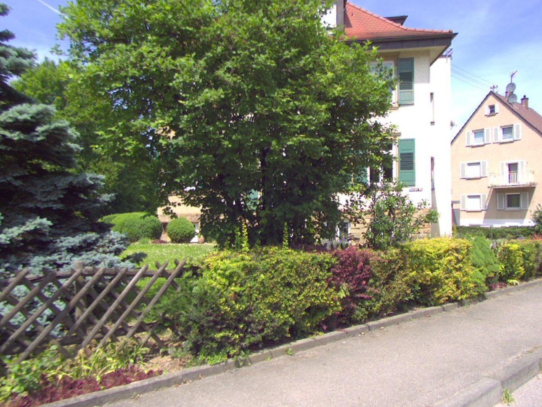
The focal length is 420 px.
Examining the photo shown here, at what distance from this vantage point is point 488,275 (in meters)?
7.39

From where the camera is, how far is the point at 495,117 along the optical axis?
3622 cm

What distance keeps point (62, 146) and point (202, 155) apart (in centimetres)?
268

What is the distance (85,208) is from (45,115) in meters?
1.24

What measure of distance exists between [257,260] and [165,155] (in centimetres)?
192

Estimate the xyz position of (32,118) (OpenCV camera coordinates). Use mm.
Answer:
(-2547, -867, 4328)

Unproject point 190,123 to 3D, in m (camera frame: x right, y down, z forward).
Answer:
(-0.80, -0.76, 4.13)

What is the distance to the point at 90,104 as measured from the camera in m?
4.62

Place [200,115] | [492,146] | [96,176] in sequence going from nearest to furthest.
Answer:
[200,115] → [96,176] → [492,146]

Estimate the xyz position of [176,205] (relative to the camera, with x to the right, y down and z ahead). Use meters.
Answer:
(-1.15, 0.02, 4.99)

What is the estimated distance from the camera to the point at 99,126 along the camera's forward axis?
4600mm

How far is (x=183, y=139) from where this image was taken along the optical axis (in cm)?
410

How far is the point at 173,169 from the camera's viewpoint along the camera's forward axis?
14.7 feet

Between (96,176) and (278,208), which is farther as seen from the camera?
(96,176)

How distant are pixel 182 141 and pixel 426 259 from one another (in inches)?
153

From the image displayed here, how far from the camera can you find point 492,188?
36.4 meters

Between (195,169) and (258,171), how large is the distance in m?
0.82

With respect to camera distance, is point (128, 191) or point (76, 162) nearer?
point (128, 191)

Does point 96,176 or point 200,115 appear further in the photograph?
point 96,176

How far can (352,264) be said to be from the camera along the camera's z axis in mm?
4873

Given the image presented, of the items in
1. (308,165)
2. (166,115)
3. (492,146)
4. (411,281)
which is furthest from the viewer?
(492,146)

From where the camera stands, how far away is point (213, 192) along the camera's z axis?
5.02 meters

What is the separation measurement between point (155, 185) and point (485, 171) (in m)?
37.2
